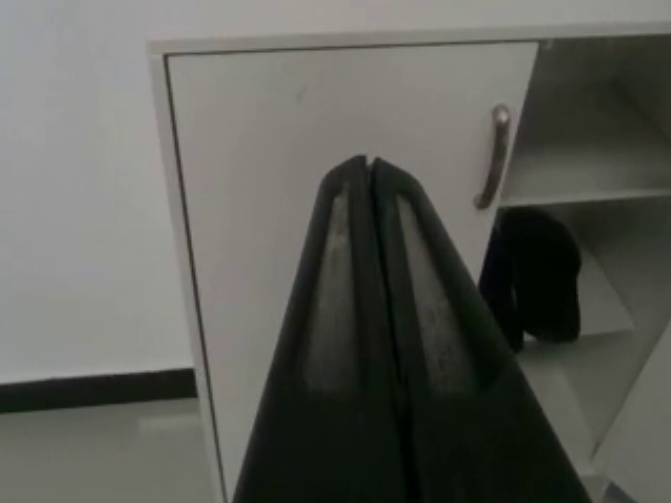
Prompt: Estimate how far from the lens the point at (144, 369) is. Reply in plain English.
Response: Along the camera's viewing axis, the point at (144, 369) is 104.4 centimetres out.

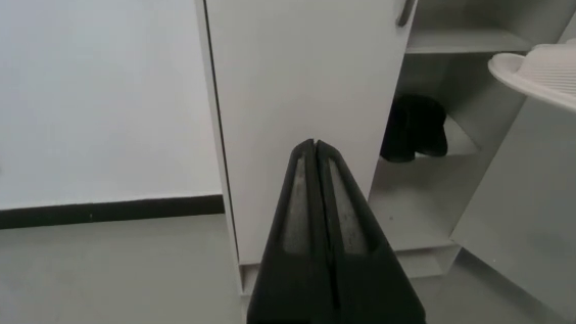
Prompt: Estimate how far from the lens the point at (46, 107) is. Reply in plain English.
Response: Along the camera's viewing axis, the point at (46, 107) is 69.6 centimetres out.

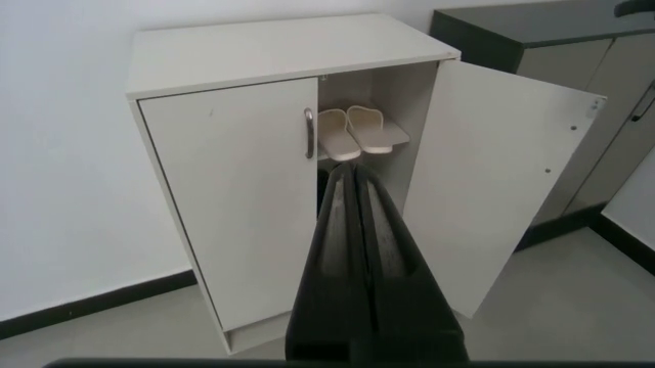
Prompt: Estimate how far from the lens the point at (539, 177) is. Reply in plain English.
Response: Along the camera's viewing axis, the point at (539, 177) is 56.4 centimetres out.

